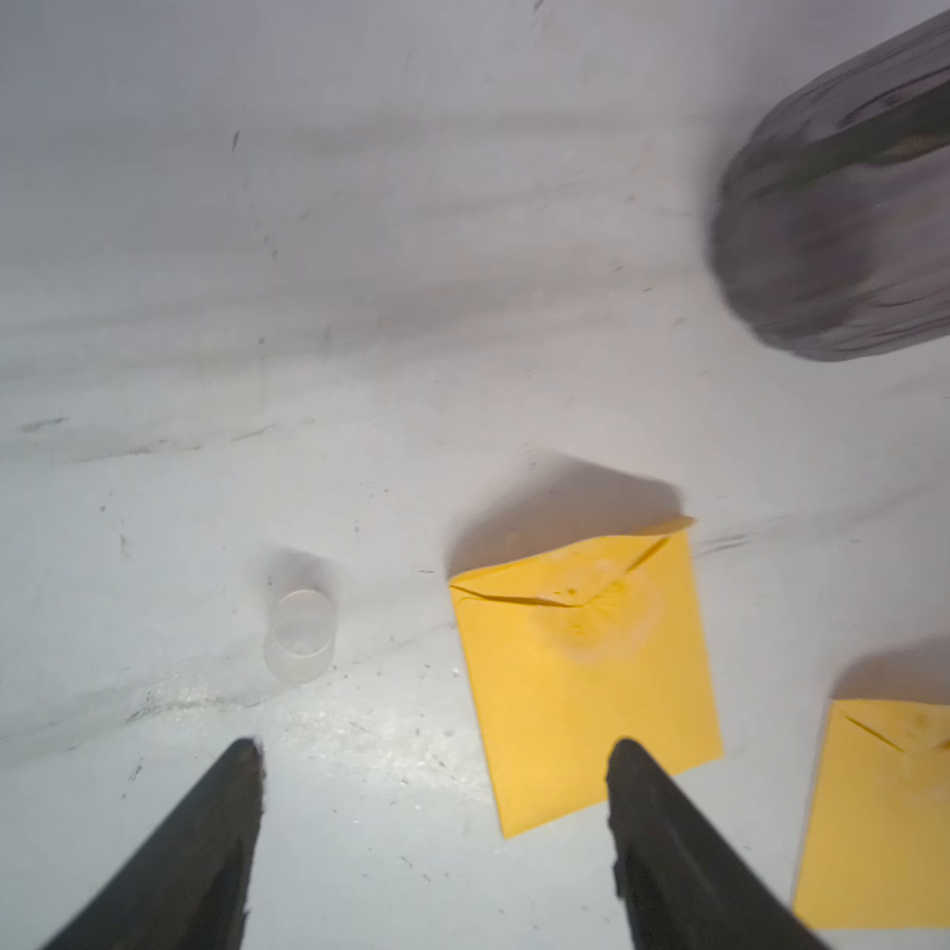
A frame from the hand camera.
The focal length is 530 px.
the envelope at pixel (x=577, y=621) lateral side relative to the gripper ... right
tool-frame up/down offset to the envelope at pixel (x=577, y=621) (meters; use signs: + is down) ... 0.074
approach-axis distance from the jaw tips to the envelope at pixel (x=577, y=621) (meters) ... 0.118
